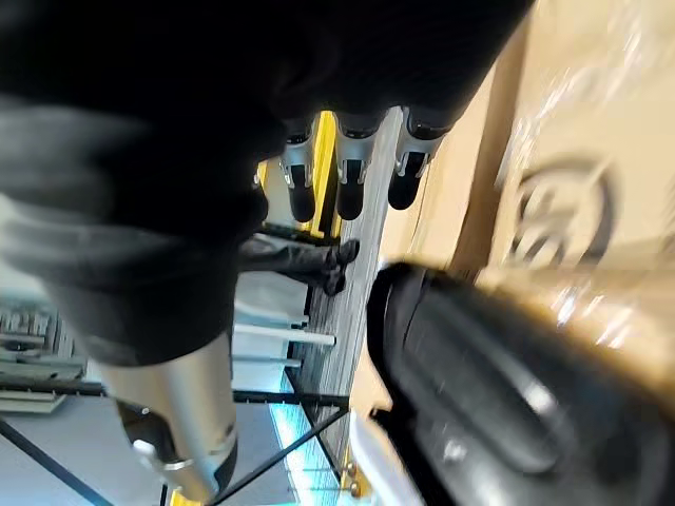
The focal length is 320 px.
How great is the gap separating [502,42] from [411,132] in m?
0.047

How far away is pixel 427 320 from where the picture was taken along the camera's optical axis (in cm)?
26.4

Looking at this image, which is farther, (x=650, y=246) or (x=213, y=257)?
(x=650, y=246)

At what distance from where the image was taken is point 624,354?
177 mm

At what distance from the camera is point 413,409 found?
260mm

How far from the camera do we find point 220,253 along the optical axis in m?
0.065

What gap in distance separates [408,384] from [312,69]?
0.875 feet

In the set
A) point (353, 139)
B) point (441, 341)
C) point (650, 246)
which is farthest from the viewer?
point (441, 341)

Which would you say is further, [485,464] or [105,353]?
[485,464]

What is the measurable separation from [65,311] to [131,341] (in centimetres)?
1.3

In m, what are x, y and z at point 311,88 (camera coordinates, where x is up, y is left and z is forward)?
(0.035, 0.003, 0.063)

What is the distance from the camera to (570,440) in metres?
0.161

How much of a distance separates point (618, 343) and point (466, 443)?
0.106 metres

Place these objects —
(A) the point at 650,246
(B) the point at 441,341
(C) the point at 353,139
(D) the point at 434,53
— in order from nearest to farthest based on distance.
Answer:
(D) the point at 434,53, (C) the point at 353,139, (A) the point at 650,246, (B) the point at 441,341

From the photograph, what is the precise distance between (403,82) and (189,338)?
0.242ft

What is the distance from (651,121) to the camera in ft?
0.624

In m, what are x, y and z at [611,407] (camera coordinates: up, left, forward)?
(-0.076, -0.151, 0.169)

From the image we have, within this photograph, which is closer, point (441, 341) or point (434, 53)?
point (434, 53)

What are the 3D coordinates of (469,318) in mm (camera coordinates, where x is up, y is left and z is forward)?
(-37, -97, 220)

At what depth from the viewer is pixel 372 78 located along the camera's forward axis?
0.067m

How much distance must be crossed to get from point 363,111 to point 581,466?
219 millimetres

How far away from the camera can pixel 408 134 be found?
11.6 cm

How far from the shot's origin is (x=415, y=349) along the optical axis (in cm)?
27.6
